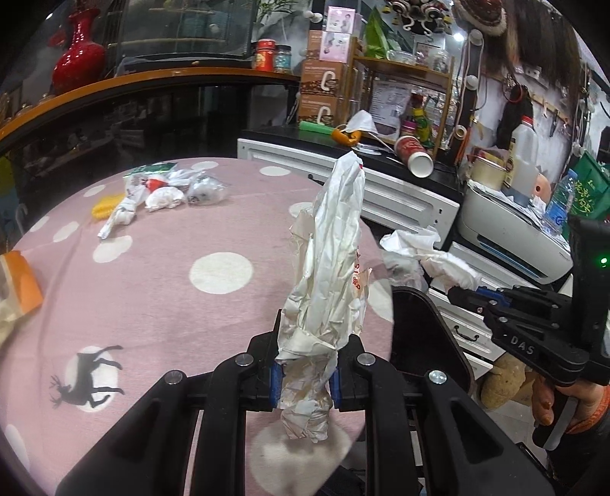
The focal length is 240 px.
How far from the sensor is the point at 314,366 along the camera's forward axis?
0.284 feet

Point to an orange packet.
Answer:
(19, 282)

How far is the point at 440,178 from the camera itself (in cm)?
54.8

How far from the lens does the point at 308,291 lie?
0.086 metres

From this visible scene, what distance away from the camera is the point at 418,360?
1.591 feet

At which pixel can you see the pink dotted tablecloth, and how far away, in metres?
(172, 298), 0.206 metres

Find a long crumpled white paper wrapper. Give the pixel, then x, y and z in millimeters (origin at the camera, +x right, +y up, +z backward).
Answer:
(332, 260), at (10, -1, -87)

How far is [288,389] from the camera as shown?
92 millimetres

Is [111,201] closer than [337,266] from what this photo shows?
No

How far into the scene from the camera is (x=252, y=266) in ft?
0.846

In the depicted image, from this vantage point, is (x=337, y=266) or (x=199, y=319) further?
(x=199, y=319)

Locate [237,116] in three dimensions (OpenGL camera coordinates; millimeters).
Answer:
(-400, 813, -1149)

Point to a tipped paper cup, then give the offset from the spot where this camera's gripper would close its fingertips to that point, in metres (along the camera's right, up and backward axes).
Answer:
(416, 157), offset (0.266, 0.273, -0.354)

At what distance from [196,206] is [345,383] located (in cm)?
37.0

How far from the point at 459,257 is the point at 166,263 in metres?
0.688

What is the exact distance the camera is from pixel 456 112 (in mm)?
601

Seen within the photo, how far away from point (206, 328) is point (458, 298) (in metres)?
0.226

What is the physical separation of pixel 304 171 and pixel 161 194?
1.562ft

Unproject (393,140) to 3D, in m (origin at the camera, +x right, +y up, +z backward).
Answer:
(0.283, 0.375, -0.657)

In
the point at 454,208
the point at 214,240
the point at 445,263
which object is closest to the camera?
the point at 445,263

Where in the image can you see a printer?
(507, 229)

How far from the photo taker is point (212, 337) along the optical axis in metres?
0.181
